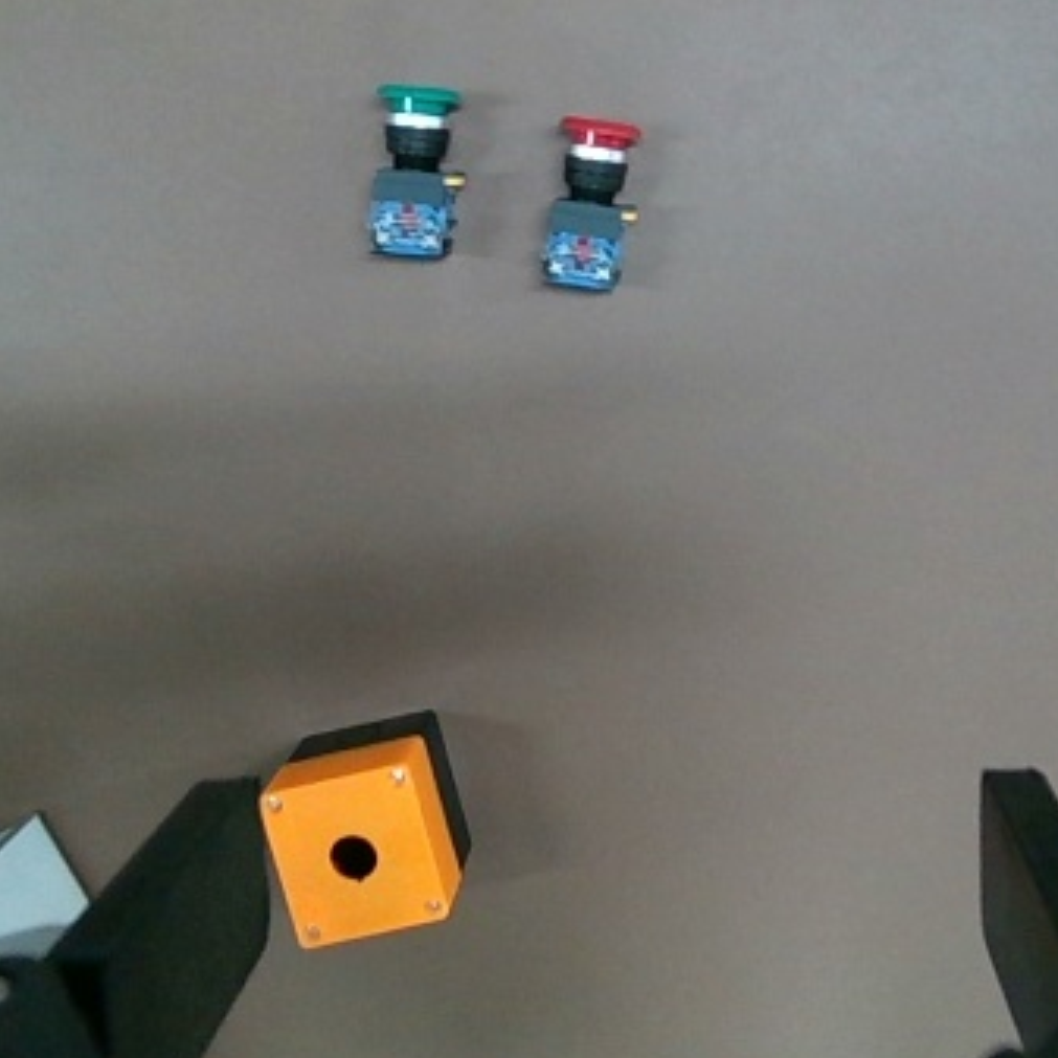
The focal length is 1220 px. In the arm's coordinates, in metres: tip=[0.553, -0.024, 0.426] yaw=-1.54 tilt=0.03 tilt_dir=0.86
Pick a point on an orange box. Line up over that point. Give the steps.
Orange box: at (365, 820)
Going straight down, the gripper lands at: (693, 389)
Offset right in the image ≈ -0.152 m
Offset up in the image ≈ -0.189 m
Image right, in the arm's axes = (cos(yaw), sin(yaw)) = (cos(-1.54), sin(-1.54)) = (0.031, -1.000)
Image up, in the arm's axes = (-sin(yaw), cos(yaw)) = (1.000, 0.031)
Move = offset right * image right + offset up * image up = -0.152 * (0.031, -1.000) + (-0.189) * (1.000, 0.031) = (-0.194, 0.146) m
New position = tip + move = (0.553, -0.024) + (-0.194, 0.146) = (0.359, 0.122) m
Length of the move = sqrt((-0.194)^2 + 0.146^2) = 0.243 m
Lined up to begin with (within 0.02 m)? 0.243 >= 0.02, so no
